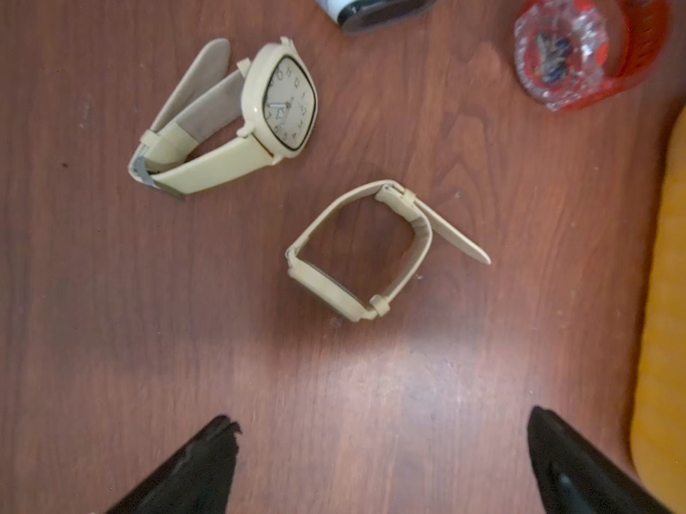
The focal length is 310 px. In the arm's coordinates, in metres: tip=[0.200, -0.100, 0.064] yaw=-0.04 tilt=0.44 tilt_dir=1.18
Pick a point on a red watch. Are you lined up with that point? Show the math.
Red watch: at (562, 40)
Where the gripper would land: (370, 347)
Offset right in the picture ~ 0.074 m
Offset up in the picture ~ 0.124 m
Picture right, in the arm's axes = (cos(yaw), sin(yaw)) = (cos(-0.04), sin(-0.04)) = (0.999, -0.040)
Picture up, in the arm's axes = (-sin(yaw), cos(yaw)) = (0.040, 0.999)
Move = offset right * picture right + offset up * picture up = 0.074 * (0.999, -0.040) + 0.124 * (0.040, 0.999) = (0.079, 0.121) m
Target = tip + move = (0.200, -0.100) + (0.079, 0.121) = (0.279, 0.021) m
Distance to move = sqrt(0.079**2 + 0.121**2) = 0.145 m
Lined up (within 0.02 m)? 0.145 >= 0.02, so no
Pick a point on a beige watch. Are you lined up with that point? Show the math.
Beige watch: at (270, 92)
Where the gripper would land: (370, 347)
Offset right in the picture ~ -0.037 m
Offset up in the picture ~ 0.100 m
Picture right, in the arm's axes = (cos(yaw), sin(yaw)) = (cos(-0.04), sin(-0.04)) = (0.999, -0.040)
Picture up, in the arm's axes = (-sin(yaw), cos(yaw)) = (0.040, 0.999)
Move = offset right * picture right + offset up * picture up = -0.037 * (0.999, -0.040) + 0.100 * (0.040, 0.999) = (-0.033, 0.101) m
Target = tip + move = (0.200, -0.100) + (-0.033, 0.101) = (0.167, 0.001) m
Distance to move = sqrt((-0.033)**2 + 0.101**2) = 0.106 m
Lined up (within 0.02 m)? 0.106 >= 0.02, so no
